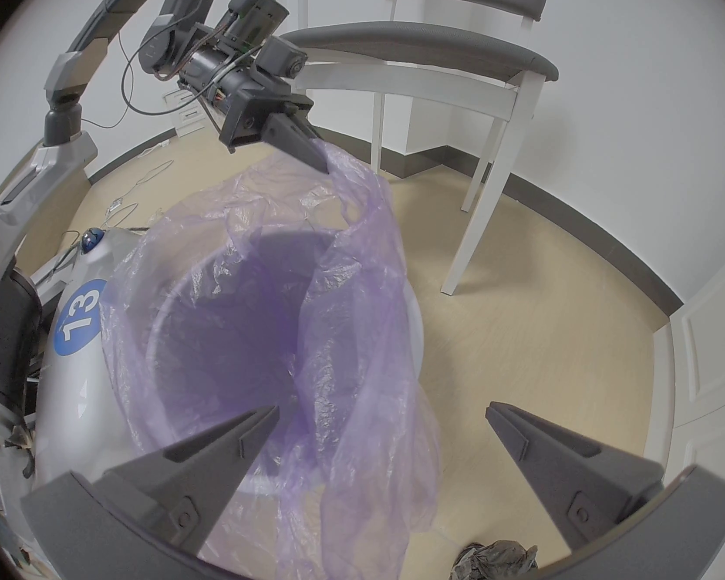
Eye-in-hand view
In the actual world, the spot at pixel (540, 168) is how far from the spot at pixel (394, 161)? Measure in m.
0.544
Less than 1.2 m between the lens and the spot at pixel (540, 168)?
Yes.
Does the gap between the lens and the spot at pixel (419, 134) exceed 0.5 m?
Yes.
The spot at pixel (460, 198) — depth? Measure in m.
0.726
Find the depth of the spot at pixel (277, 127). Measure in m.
0.171
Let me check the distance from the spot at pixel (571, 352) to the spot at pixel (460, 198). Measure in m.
0.599
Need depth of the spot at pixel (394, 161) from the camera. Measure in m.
0.771
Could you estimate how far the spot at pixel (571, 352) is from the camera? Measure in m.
0.370
